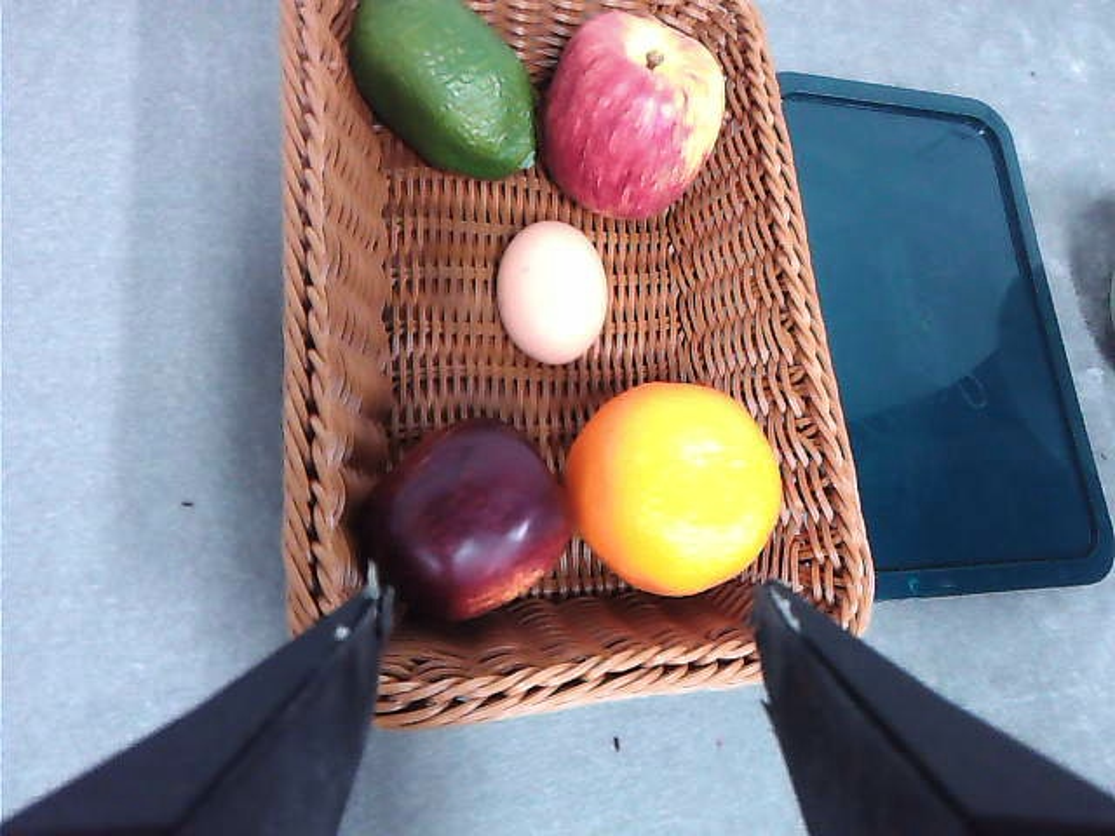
To tow the basket at (333, 314) closer to the centre of the photo, which side of it should the rope be tied to, right or left?
=> right
From the camera's view, the space between the red apple and the avocado lies on which side of the red apple, right or left?
=> left
A horizontal scan of the image sees the red apple before the avocado. At which edge, right or left, does the scan finish?
=> left
